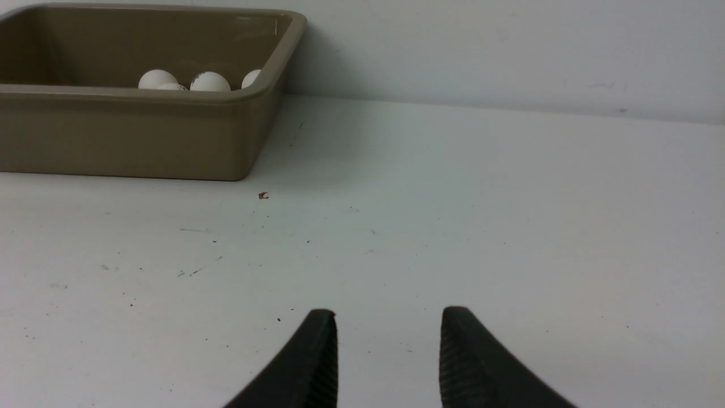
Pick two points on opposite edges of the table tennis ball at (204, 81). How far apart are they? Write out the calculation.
True span: about 3.4 cm
Edges: (192, 81), (227, 81)
Span in the image = 227 - 192 = 35 px
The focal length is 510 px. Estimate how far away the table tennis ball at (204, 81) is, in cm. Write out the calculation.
Distance from the camera = focal length * true span / span in the image = 510 * 3.4 / 35 = 49.5 cm
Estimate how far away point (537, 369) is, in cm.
28.5
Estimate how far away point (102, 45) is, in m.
0.55
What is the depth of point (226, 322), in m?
0.31
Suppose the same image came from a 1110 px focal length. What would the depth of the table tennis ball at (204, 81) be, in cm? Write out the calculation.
Distance from the camera = focal length * true span / span in the image = 1110 * 3.4 / 35 = 107.8 cm
